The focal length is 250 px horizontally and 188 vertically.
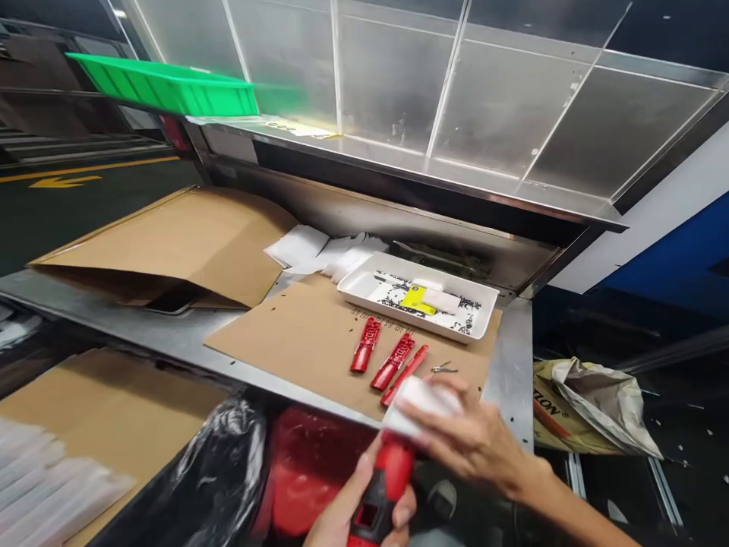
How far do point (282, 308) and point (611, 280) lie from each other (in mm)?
903

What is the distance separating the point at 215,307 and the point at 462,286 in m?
0.606

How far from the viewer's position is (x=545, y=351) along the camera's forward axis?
1071mm

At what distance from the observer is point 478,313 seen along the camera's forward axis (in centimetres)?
63.3

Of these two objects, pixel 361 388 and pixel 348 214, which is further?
pixel 348 214

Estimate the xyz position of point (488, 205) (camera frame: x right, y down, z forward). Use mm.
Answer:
(305, -224, 557)

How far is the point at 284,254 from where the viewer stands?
77.6 cm

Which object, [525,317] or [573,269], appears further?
[525,317]

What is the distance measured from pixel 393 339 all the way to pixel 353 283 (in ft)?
0.668

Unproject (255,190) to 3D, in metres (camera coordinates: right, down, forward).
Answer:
(-0.324, -0.347, 0.881)

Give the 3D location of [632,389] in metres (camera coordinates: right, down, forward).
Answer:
(0.894, 0.524, 0.649)

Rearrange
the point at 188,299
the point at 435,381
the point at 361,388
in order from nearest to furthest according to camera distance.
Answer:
1. the point at 435,381
2. the point at 361,388
3. the point at 188,299

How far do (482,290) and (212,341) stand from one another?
0.624m

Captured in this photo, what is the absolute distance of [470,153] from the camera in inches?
18.61

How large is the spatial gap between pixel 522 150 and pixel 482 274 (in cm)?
40.6

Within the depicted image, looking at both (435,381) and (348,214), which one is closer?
(435,381)

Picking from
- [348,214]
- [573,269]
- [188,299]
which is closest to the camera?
[573,269]

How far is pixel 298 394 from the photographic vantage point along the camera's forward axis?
0.492 metres

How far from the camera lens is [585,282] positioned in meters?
0.583

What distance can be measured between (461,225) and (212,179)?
0.809m

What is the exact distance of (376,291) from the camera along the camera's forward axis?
0.693 metres

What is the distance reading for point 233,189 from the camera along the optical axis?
908mm

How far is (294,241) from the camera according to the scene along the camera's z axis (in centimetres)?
81.8
